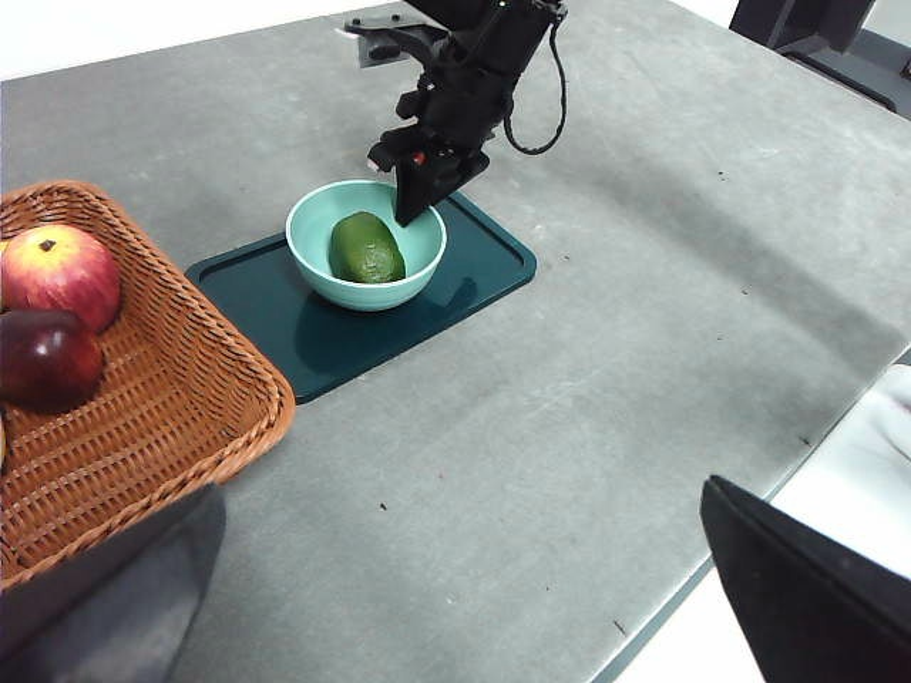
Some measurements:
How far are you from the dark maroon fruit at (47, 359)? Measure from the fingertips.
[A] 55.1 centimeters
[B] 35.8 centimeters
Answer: B
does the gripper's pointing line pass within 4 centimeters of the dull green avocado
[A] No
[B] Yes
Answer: A
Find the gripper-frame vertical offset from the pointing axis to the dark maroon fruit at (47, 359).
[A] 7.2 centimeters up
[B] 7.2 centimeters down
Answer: B
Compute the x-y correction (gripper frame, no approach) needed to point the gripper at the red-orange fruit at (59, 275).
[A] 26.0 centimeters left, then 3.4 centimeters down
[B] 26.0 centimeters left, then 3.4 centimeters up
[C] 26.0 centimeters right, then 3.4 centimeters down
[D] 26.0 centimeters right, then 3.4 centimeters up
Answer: A
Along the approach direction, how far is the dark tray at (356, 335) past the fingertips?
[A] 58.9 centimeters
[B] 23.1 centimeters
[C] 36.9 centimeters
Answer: C
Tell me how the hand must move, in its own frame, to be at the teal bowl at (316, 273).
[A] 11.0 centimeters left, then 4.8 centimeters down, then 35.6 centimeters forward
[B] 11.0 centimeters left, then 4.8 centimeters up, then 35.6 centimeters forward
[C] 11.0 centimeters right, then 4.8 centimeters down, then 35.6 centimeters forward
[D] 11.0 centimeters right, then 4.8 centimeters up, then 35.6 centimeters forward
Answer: A
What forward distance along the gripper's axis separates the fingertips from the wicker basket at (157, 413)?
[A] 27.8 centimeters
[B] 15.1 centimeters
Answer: A
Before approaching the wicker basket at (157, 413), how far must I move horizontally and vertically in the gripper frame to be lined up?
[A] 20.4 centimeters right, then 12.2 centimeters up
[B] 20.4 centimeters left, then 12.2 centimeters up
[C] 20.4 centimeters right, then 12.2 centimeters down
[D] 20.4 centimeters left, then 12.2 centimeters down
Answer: D
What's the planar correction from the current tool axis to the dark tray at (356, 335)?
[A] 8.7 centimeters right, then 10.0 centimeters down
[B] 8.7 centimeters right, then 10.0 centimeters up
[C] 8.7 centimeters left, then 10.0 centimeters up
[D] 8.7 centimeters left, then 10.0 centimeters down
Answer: D
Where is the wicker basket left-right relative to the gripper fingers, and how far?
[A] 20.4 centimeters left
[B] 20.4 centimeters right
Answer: A
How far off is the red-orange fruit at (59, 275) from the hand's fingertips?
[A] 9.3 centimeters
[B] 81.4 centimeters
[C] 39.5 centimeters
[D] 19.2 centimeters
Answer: C
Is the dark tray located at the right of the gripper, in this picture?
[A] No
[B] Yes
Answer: A
